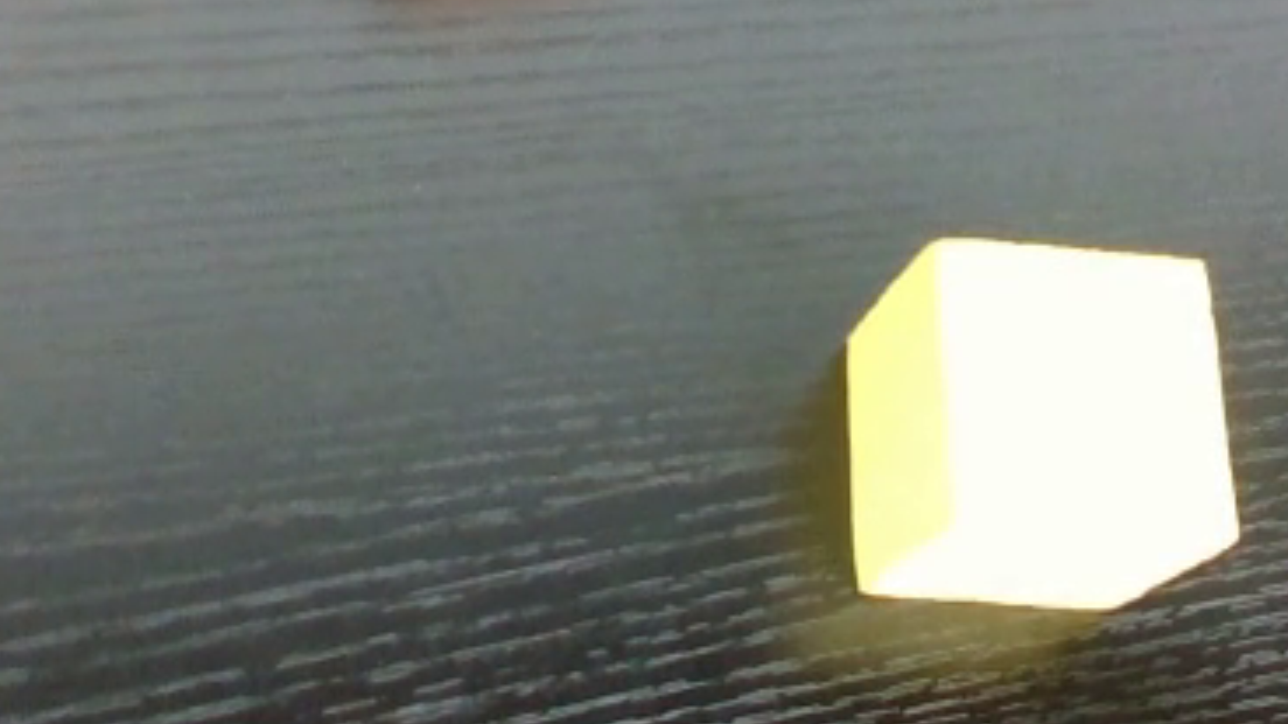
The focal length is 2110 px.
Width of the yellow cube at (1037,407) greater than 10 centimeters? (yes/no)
no
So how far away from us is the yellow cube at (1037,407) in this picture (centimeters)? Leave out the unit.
25.4
